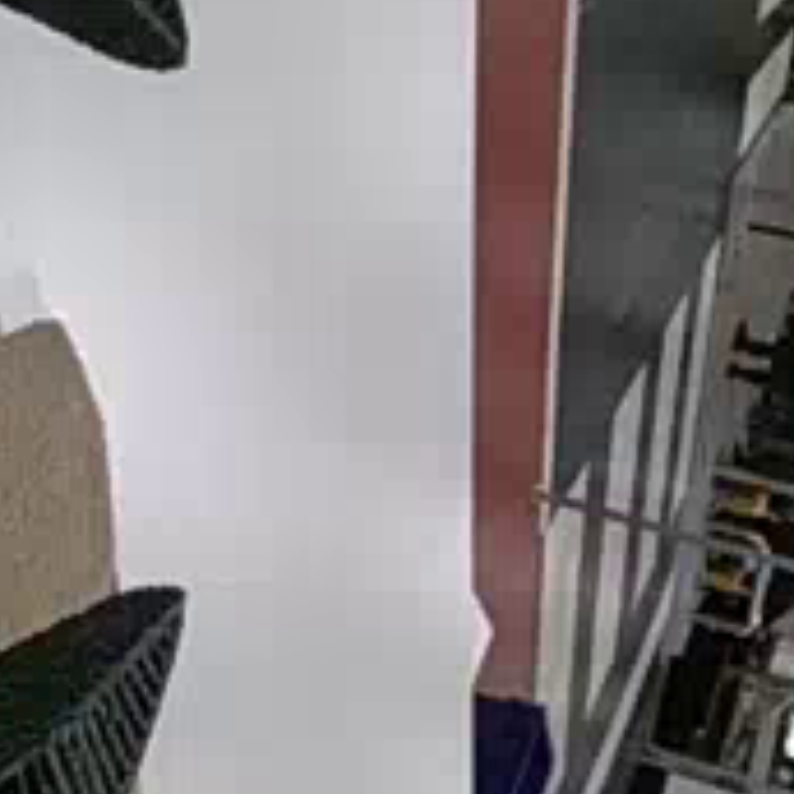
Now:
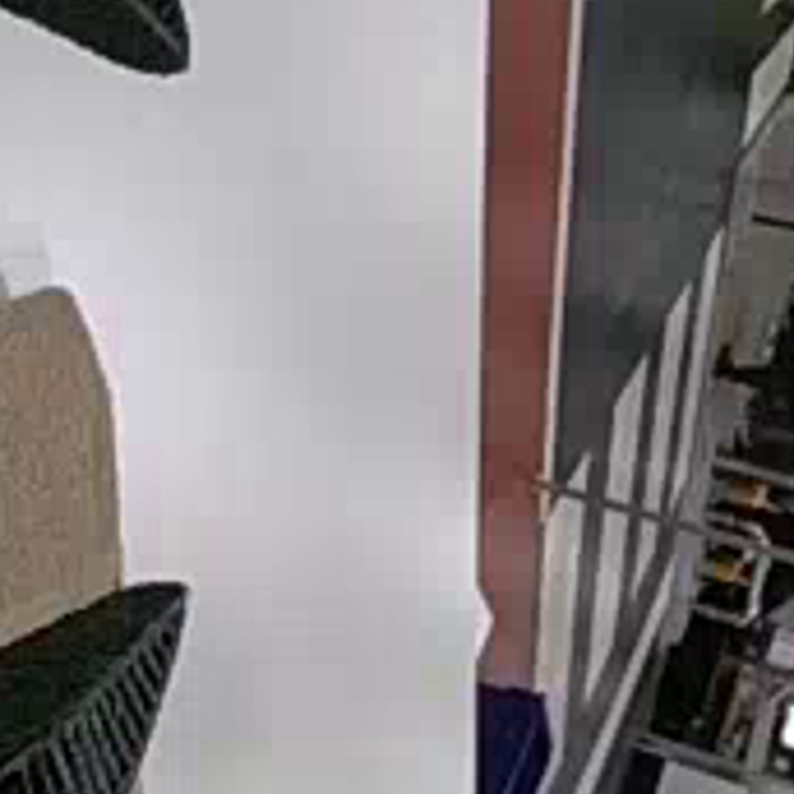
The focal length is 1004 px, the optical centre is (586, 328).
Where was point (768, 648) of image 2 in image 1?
[770, 658]
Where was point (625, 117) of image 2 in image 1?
[621, 127]
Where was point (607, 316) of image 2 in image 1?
[605, 325]
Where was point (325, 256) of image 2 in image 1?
[313, 256]
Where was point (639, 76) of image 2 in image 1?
[635, 85]
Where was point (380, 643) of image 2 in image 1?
[375, 651]
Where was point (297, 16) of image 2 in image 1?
[282, 12]
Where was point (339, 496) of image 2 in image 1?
[330, 500]
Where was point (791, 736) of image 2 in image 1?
out of view
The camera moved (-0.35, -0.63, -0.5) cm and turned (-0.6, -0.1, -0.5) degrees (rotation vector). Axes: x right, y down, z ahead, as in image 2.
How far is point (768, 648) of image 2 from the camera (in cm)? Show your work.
In image 1: (770, 658)
Lens distortion: small
Corrected for the turn = (770, 658) rotated by (0.6, 0.1, 0.5) degrees = (768, 648)
Parallax in x = 768 - 768 = 0 px, too small to triangulate
Estimated depth: about 895.3 cm
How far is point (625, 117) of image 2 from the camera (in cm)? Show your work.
In image 1: (621, 127)
Lens distortion: small
Corrected for the turn = (621, 127) rotated by (0.6, 0.1, 0.5) degrees = (625, 116)
Parallax in y = 116 - 117 = -1 px, too small to triangulate
Estimated depth: about 379.5 cm
